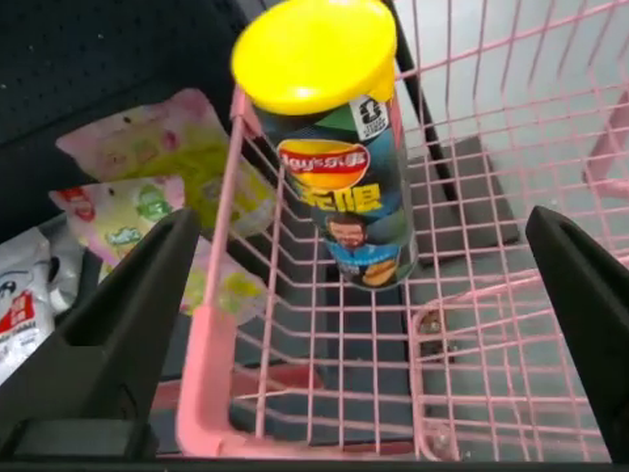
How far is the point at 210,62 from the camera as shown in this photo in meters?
0.473

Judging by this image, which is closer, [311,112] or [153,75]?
[311,112]

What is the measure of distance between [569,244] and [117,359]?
10.0 centimetres

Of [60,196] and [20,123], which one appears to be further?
[20,123]

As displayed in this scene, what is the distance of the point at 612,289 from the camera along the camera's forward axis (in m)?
0.091

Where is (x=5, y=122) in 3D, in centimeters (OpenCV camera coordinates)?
(-38.3, -14.1, 54.9)

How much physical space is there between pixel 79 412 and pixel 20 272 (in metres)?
0.695

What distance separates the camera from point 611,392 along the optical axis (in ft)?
0.275

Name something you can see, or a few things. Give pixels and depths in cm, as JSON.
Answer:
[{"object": "can", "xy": [336, 156], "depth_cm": 20.5}]

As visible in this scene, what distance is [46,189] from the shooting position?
65.4cm

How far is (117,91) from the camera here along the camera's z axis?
50.7 cm

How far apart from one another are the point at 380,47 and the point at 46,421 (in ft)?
0.528

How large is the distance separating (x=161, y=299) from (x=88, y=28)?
45.0 cm

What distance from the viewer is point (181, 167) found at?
445 millimetres

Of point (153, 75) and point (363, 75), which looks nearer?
point (363, 75)

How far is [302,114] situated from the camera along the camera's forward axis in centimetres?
17.8

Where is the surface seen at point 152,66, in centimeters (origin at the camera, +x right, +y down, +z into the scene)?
(-17.7, -18.6, 47.9)

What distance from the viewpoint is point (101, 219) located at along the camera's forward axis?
0.415m
